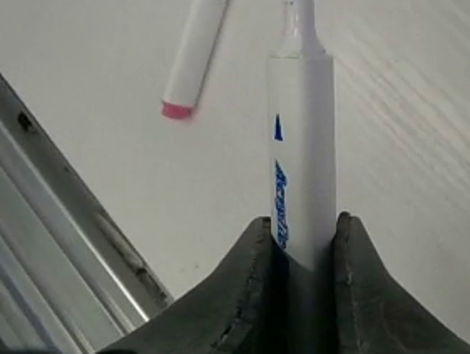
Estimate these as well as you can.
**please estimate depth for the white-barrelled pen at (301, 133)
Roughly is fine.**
11 cm

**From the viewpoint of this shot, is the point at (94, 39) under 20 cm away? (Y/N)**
N

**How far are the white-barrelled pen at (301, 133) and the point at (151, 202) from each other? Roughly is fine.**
17 cm

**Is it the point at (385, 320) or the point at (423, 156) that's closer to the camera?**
the point at (385, 320)

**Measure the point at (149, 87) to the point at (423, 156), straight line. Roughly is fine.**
12 cm

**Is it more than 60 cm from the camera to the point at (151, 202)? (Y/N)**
N

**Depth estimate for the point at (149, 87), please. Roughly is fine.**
28 cm

